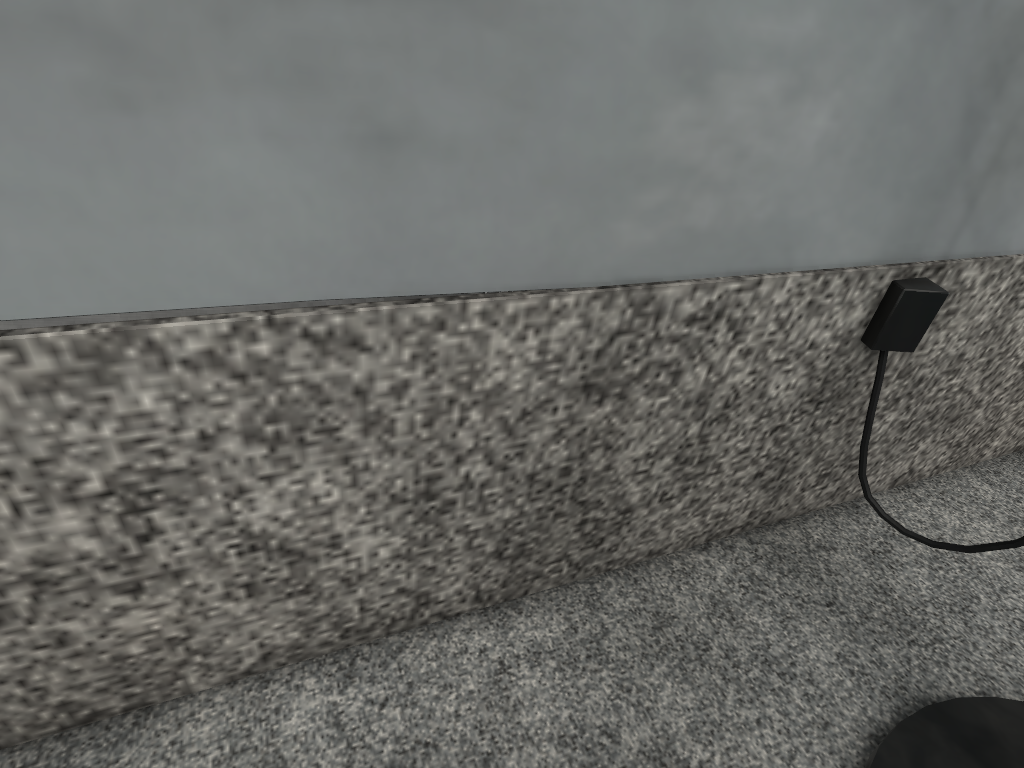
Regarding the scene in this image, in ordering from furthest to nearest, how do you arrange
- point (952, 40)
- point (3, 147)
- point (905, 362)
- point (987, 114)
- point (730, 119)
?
point (905, 362) > point (987, 114) > point (952, 40) > point (730, 119) > point (3, 147)

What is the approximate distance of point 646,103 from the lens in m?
0.369

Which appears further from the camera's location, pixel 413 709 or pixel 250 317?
pixel 413 709

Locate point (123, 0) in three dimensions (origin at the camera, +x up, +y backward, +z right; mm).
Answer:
(166, -249, -168)

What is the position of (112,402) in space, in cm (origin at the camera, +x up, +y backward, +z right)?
(-1.1, -34.1, -23.7)

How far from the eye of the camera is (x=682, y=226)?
0.437 metres

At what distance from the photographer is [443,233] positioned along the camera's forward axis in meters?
0.367

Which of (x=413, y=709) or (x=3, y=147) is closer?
(x=3, y=147)

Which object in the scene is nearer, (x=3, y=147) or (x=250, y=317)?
(x=3, y=147)

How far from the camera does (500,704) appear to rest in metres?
0.548

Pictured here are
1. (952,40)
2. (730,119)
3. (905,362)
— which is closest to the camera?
(730,119)

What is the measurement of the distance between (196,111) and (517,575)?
50.3cm

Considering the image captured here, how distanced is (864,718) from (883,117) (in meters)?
0.564

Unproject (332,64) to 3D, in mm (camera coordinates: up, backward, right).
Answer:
(162, -291, -91)

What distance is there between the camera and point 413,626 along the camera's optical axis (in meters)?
0.597

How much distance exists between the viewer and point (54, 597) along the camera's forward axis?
0.405m

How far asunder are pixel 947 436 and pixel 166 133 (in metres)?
1.005

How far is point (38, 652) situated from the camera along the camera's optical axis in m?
0.428

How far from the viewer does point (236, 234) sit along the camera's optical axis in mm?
320

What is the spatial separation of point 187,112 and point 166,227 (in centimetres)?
6.1

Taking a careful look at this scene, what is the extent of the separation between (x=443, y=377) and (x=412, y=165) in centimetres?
15.2

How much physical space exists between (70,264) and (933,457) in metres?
1.052

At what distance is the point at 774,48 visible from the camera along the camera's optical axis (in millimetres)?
381
